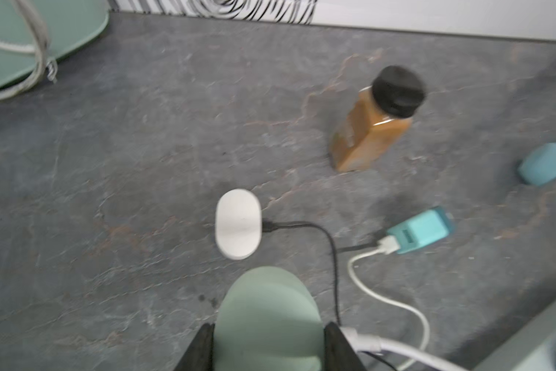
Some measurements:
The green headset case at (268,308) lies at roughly 8.3 cm from the camera.
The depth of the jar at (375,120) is 21.4 cm.
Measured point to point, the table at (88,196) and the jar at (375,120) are 27.0 cm apart.
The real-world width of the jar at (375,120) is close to 5.0 cm.
